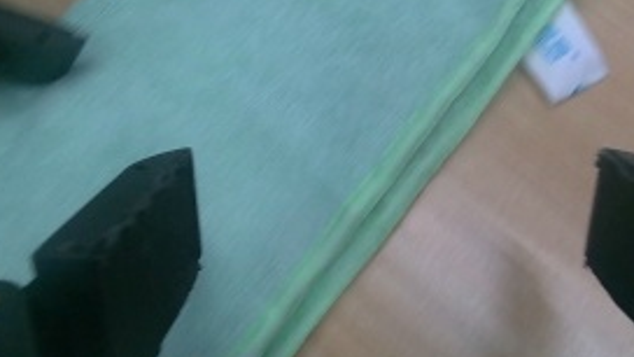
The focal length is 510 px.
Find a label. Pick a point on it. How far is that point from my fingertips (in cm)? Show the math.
Where the fingertips would meet: pixel (388, 176), depth ≈ 11.2 cm
Label: pixel (565, 52), depth ≈ 15.0 cm
Ahead = object depth − fingertip depth = 15.0 − 11.2 = 3.8 cm
Right of the fingertips ≈ 5.6 cm
Down from the fingertips ≈ -3.5 cm
Total distance = √(ahead² + right² + down²) = √(3.8² + 5.6² + (-3.5)²) = 7.6 cm
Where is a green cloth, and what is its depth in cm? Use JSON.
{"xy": [276, 66], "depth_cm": 14.6}
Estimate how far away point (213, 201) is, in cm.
13.1
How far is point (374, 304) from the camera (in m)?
0.12
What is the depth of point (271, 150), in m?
0.14
